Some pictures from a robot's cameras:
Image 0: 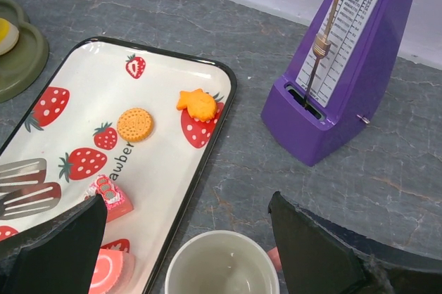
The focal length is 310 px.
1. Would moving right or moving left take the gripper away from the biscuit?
right
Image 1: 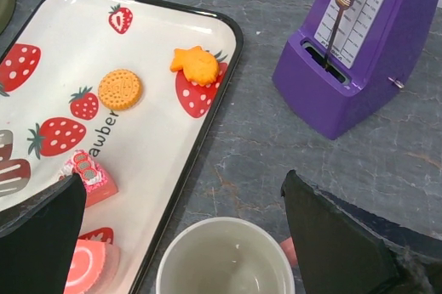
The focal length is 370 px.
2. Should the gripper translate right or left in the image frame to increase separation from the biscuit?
right
